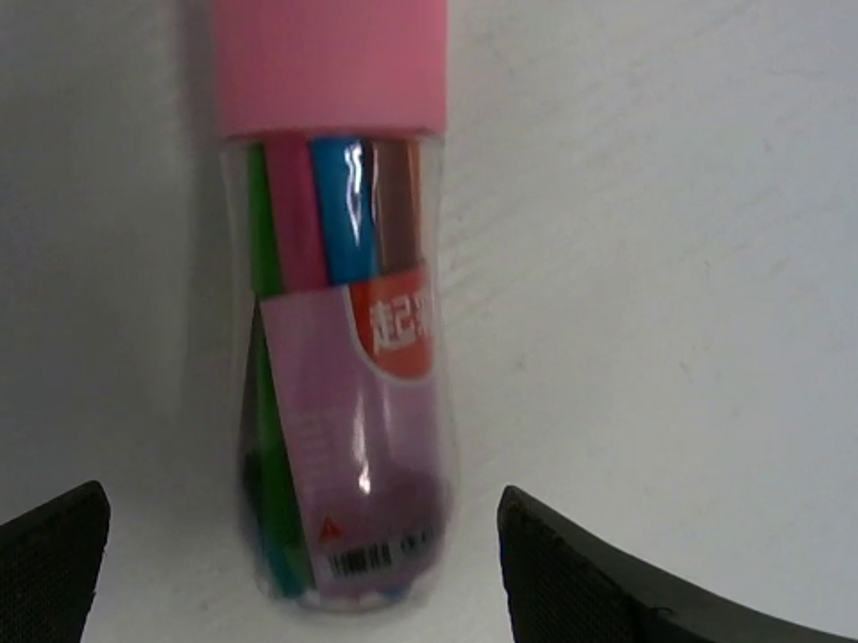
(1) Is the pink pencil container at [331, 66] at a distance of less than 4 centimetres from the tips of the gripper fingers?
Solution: no
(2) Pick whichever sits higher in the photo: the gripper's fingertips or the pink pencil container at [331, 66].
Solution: the pink pencil container at [331, 66]
